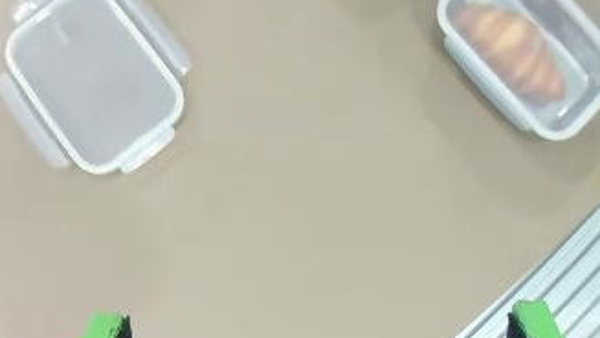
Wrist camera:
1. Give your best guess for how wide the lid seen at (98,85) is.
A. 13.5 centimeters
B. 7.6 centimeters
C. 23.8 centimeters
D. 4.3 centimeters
A. 13.5 centimeters
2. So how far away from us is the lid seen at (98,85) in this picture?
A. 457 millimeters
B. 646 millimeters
B. 646 millimeters
